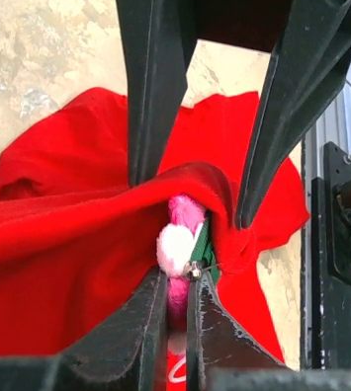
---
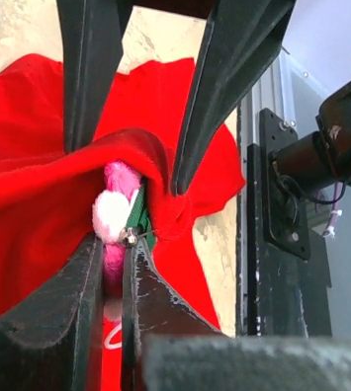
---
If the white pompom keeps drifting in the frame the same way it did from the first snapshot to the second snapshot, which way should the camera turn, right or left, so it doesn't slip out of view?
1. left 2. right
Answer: 1
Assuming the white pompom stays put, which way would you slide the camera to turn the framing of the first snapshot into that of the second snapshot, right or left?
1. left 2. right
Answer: 2
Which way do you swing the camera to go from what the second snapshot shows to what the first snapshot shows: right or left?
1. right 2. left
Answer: 2
